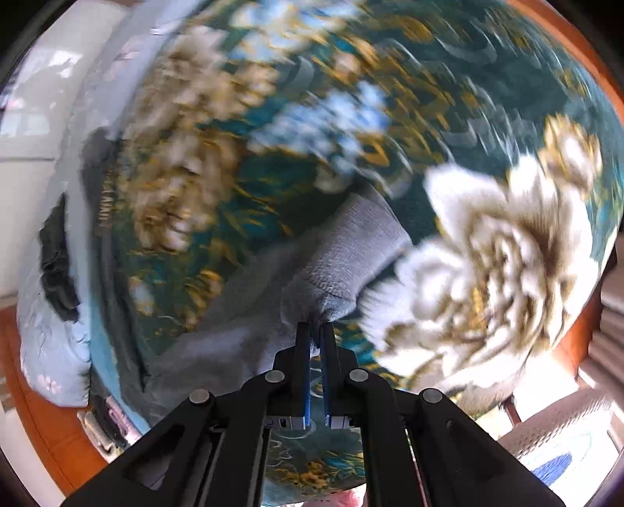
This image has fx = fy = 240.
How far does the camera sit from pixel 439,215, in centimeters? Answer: 16.2 cm.
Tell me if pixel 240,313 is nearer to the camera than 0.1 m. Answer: No
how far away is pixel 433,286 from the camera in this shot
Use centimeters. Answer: Estimated at 17.2 cm.
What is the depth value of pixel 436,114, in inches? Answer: Roughly 5.8 in.
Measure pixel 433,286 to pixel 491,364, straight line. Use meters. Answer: ~0.105 m
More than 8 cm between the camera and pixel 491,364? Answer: Yes
